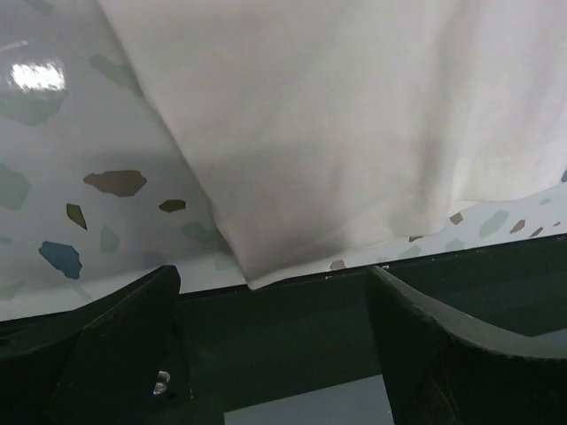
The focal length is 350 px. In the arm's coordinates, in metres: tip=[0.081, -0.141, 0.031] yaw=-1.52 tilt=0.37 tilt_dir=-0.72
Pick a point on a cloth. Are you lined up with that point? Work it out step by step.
Cloth: pixel (335, 124)
Where the gripper would land: (260, 243)
Offset right in the picture ≈ 0.033 m
Offset up in the picture ≈ 0.056 m
Picture right, in the arm's axes = (cos(yaw), sin(yaw)) = (cos(-1.52), sin(-1.52)) = (0.051, -0.999)
Picture up, in the arm's axes = (-sin(yaw), cos(yaw)) = (0.999, 0.051)
Move = offset right × picture right + offset up × picture up = 0.033 × (0.051, -0.999) + 0.056 × (0.999, 0.051) = (0.058, -0.030) m
Target = tip + move = (0.081, -0.141) + (0.058, -0.030) = (0.139, -0.171) m
Distance to move = √(0.058² + (-0.030)²) = 0.065 m
Lined up (within 0.02 m)? 0.065 ≥ 0.02, so no
